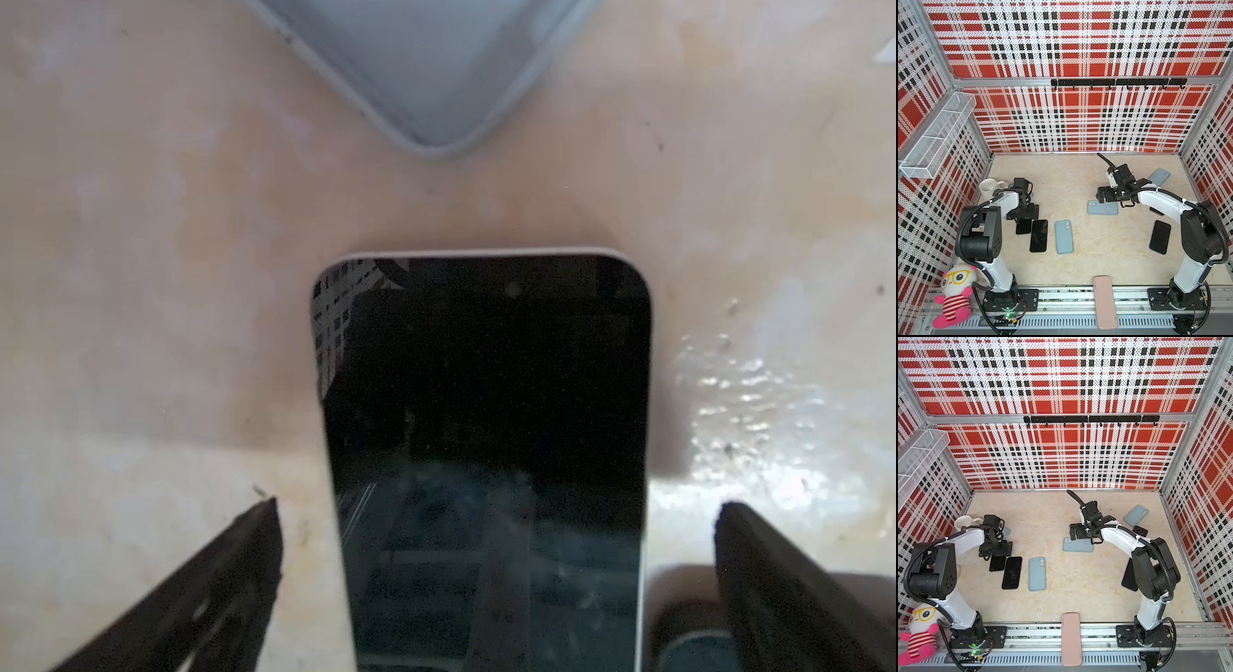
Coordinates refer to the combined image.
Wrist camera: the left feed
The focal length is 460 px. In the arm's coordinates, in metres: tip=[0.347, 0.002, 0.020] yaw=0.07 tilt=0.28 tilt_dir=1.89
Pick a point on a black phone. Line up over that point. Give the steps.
Black phone: pixel (486, 433)
Where the gripper would land: (498, 484)
Error right in the picture ≈ -0.002 m
Error up in the picture ≈ 0.013 m
Picture right, in the arm's axes = (cos(yaw), sin(yaw)) = (cos(0.07), sin(0.07)) = (0.998, 0.070)
Picture up, in the arm's axes = (-sin(yaw), cos(yaw)) = (-0.070, 0.998)
Move = error right × picture right + error up × picture up = -0.002 × (0.998, 0.070) + 0.013 × (-0.070, 0.998) = (-0.003, 0.013) m
New position = tip + move = (0.347, 0.002) + (-0.003, 0.013) = (0.344, 0.015) m
Length of the move = √((-0.003)² + 0.013²) = 0.013 m
Lined up to begin with (within 0.02 m)? 0.013 < 0.02, so yes
